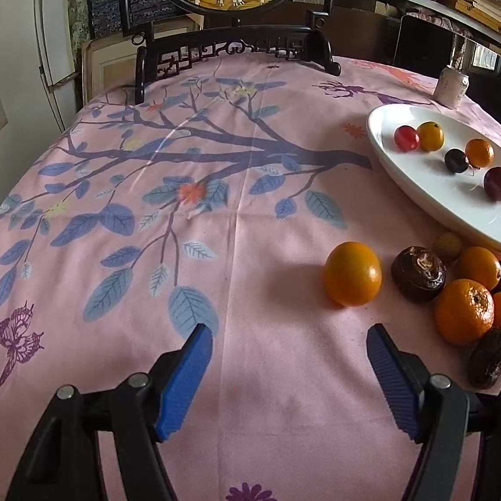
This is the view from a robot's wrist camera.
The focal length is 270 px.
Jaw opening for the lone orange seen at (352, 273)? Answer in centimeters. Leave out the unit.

3.5

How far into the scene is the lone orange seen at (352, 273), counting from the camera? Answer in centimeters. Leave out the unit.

14.6

